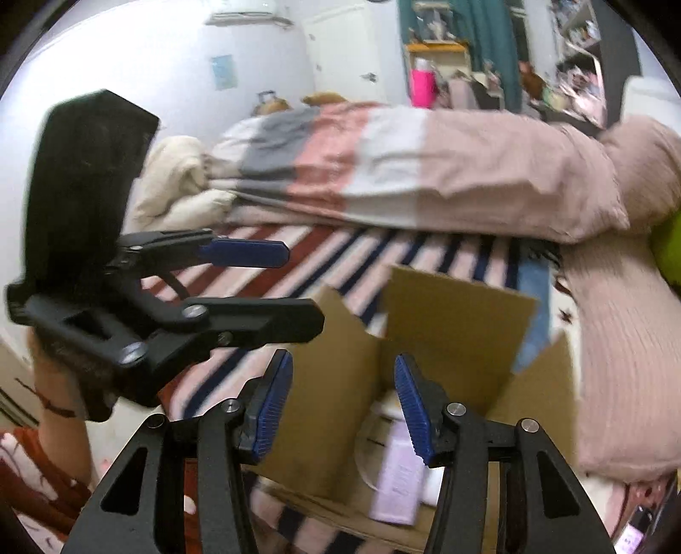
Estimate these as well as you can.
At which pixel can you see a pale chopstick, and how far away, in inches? no pale chopstick visible
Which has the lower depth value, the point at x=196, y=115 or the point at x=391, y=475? point at x=391, y=475
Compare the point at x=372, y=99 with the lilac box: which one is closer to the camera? lilac box
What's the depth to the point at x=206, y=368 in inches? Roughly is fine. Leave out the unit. 14
